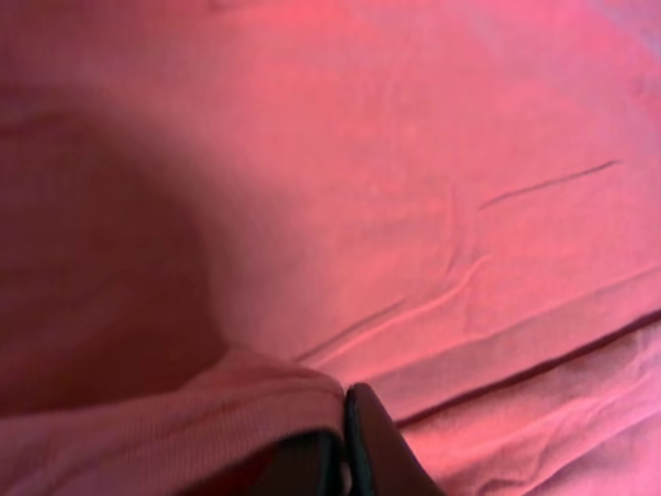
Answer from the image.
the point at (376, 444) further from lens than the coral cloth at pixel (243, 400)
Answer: No
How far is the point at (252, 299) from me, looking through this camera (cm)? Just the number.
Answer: 15.4
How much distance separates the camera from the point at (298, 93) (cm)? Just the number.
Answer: 17.9
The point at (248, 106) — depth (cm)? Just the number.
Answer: 16.9
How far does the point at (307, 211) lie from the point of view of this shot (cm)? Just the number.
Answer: 17.0
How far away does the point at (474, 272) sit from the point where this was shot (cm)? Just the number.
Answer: 19.7
